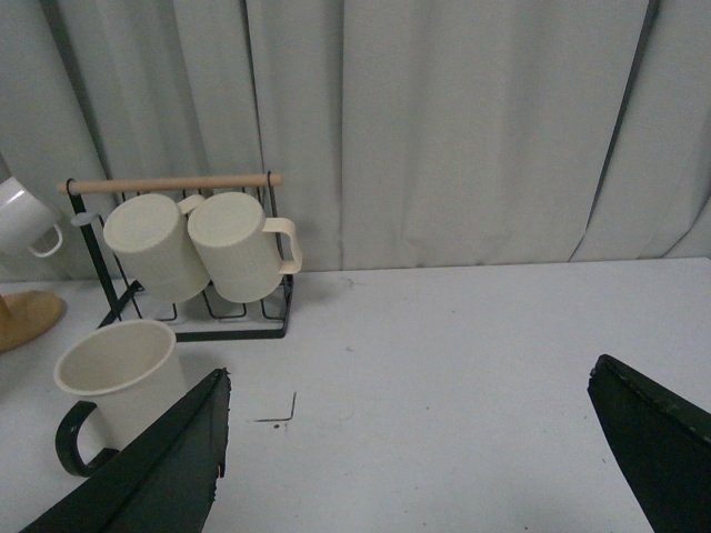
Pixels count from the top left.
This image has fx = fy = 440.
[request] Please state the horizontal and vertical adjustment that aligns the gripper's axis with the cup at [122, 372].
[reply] Left by 22.7 cm and down by 21.7 cm.
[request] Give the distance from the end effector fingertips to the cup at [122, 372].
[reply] Roughly 39.0 cm.
